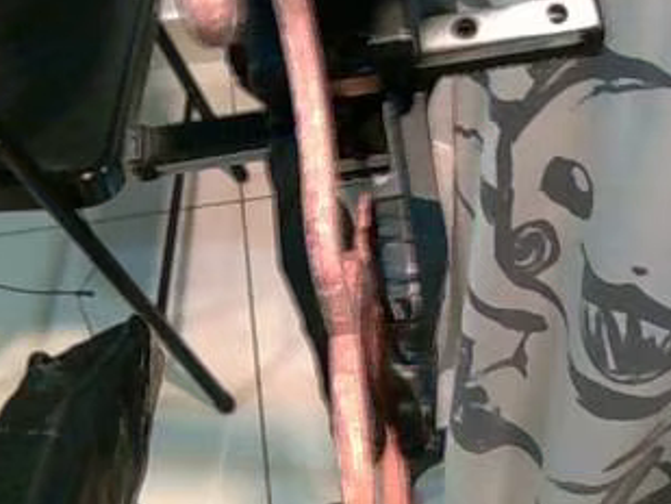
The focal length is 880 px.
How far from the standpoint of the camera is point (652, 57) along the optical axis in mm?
326

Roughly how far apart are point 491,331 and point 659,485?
0.492 ft

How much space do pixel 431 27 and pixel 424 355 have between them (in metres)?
0.069

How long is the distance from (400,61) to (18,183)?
29.27 inches

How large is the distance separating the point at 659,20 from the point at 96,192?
0.640m

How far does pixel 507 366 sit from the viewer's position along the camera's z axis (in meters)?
0.538

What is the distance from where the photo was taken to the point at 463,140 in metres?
0.423

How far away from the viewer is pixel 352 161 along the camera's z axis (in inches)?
7.29

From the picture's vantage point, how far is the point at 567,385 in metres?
0.500

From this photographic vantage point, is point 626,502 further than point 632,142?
Yes

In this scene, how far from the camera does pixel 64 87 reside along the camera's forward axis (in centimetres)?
89.8

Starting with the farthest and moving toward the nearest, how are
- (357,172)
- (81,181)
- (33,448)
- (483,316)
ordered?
(81,181)
(483,316)
(357,172)
(33,448)

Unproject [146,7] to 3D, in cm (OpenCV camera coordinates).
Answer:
(-21.2, -27.5, 98.9)

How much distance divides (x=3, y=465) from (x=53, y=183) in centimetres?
80.1

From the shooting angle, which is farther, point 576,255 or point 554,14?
point 576,255

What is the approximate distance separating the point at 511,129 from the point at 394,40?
0.763ft

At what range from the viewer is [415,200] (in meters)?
0.176

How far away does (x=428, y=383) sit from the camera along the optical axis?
169 mm

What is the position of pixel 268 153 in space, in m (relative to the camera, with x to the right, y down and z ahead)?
(-0.015, -0.022, 0.194)

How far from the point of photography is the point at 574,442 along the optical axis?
52.2cm

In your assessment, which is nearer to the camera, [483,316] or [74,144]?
[483,316]

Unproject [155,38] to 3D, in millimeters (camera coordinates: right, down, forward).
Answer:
(-199, -237, 973)

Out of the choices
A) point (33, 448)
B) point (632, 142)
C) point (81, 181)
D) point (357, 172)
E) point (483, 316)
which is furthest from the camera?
point (81, 181)
